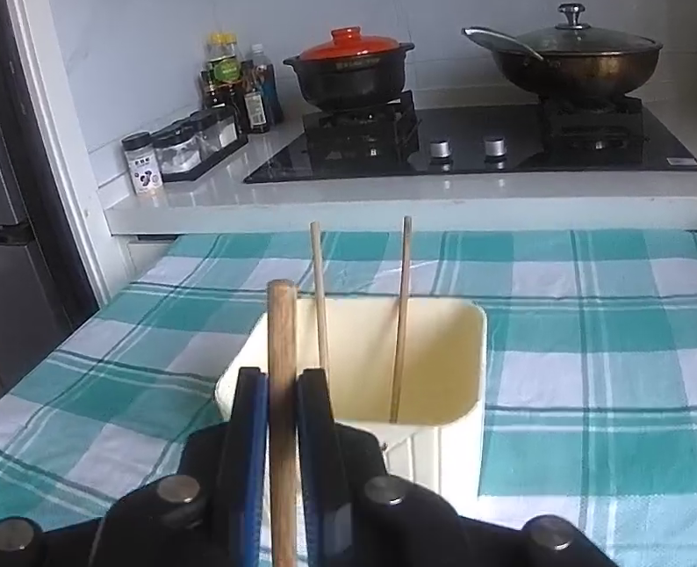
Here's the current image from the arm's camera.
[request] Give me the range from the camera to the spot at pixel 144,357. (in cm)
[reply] The camera is 58.7 cm from the spot at pixel 144,357.
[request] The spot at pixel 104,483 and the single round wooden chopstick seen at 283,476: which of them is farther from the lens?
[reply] I think the spot at pixel 104,483.
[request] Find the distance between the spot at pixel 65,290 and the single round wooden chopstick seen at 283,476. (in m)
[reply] roughly 0.994 m
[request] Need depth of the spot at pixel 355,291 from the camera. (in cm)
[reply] Around 65.1 cm.
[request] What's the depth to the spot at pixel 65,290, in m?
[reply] Maybe 0.955 m.
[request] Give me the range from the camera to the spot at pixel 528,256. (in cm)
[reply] I'd estimate 64.9 cm.
